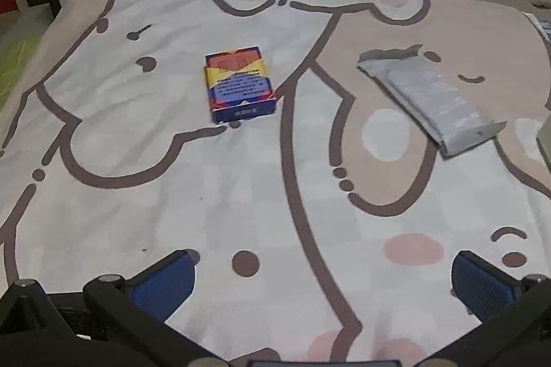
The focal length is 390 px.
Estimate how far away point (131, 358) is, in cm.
5.8
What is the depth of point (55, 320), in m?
0.066
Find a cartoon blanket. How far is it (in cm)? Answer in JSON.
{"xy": [322, 221], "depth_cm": 29.7}
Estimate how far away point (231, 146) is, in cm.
33.5
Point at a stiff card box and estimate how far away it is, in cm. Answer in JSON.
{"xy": [240, 92], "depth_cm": 35.7}
